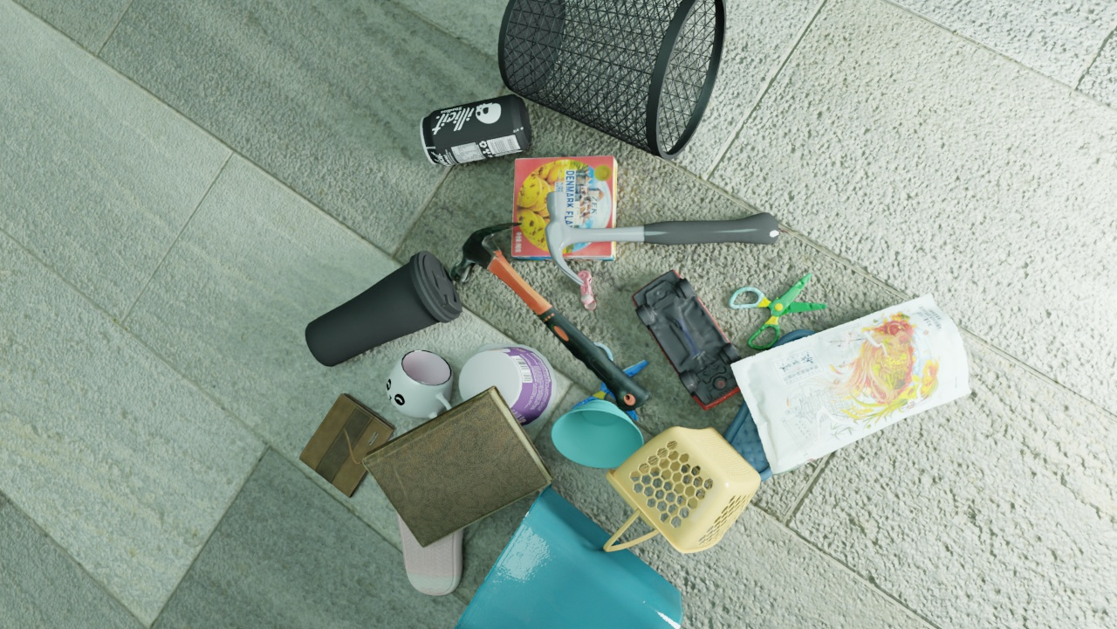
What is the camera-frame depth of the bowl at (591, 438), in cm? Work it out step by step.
Edge pixels: (569, 460), (624, 411)
True size across the line of sight ≈ 9.7 cm
Apparent size = √((624 - 569)² + (460 - 411)²) = 74 px
Focal length ≈ 800 px
Distance = focal length × true size / apparent size = 800 × 9.7 / 74 = 104.9 cm
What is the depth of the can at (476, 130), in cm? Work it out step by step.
Edge pixels: (423, 142), (529, 120)
True size across the line of sight ≈ 15.6 cm
Apparent size = √((529 - 423)² + (142 - 120)²) = 108 px
Distance = focal length × true size / apparent size = 800 × 15.6 / 108 = 115.6 cm
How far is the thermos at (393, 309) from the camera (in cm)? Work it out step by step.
Edge pixels: (305, 339), (453, 281)
True size across the line of sight ≈ 22.6 cm
Apparent size = √((453 - 305)² + (339 - 281)²) = 159 px
Distance = focal length × true size / apparent size = 800 × 22.6 / 159 = 113.7 cm
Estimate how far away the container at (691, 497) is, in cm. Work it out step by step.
Edge pixels: (606, 477), (760, 477)
True size across the line of sight ≈ 18.5 cm
Apparent size = 760 - 606 = 154 px
Distance = focal length × true size / apparent size = 800 × 18.5 / 154 = 96.1 cm
